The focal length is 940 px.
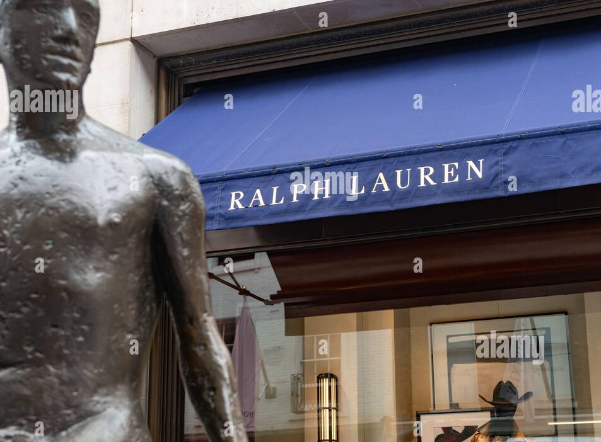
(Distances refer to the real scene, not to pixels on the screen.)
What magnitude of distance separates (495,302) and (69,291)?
669 cm

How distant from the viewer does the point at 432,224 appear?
866 cm

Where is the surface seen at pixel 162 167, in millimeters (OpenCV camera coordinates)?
(-365, -141, 2507)

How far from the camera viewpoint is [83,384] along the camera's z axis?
7.39 feet

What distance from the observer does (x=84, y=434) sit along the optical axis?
2189 millimetres

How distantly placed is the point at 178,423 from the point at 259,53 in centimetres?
386

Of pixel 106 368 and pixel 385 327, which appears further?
pixel 385 327

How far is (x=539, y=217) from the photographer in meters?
8.32

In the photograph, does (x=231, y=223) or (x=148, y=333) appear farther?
(x=231, y=223)

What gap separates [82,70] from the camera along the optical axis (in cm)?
247

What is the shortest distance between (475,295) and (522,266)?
0.51m

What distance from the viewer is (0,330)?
227 cm

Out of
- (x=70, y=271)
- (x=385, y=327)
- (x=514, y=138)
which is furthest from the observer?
(x=385, y=327)

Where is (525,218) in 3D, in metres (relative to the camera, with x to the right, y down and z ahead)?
(2.01, -0.02, 8.39)

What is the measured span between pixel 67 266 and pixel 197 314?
373 mm

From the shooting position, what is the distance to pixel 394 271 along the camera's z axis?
8.90 m

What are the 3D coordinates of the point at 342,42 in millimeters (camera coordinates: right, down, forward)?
(427, -1805, 9501)

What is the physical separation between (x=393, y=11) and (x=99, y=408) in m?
7.49

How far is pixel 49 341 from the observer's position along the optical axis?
2245 millimetres

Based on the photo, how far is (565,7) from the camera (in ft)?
28.6

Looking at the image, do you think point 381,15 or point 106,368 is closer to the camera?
point 106,368

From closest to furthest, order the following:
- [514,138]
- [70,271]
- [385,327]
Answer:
[70,271], [514,138], [385,327]

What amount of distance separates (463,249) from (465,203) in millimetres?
432
